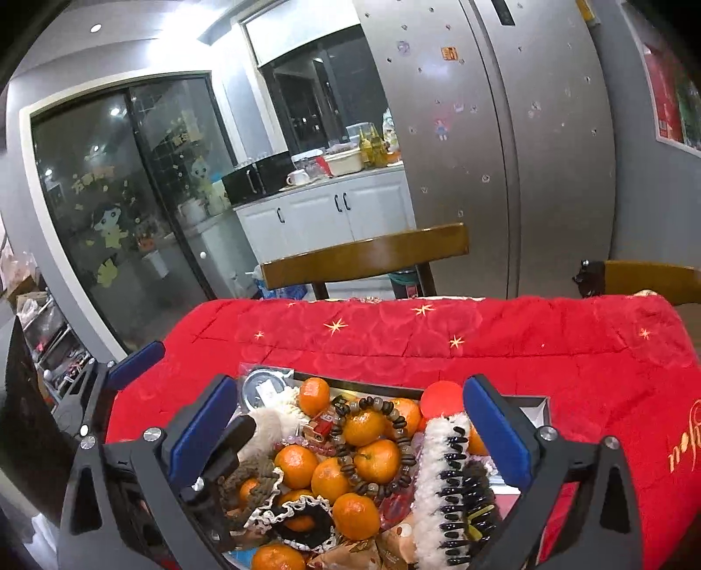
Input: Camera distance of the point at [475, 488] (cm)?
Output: Roughly 13 centimetres from the viewpoint.
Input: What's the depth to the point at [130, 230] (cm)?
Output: Somewhere near 120 centimetres.
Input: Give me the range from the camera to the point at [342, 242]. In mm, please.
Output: Somewhere near 1713 millimetres.
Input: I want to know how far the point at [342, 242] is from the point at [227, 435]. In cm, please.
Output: Roughly 166 centimetres.
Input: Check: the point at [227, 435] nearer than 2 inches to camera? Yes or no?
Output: No
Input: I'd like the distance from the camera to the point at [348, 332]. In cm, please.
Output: About 37 centimetres from the camera.
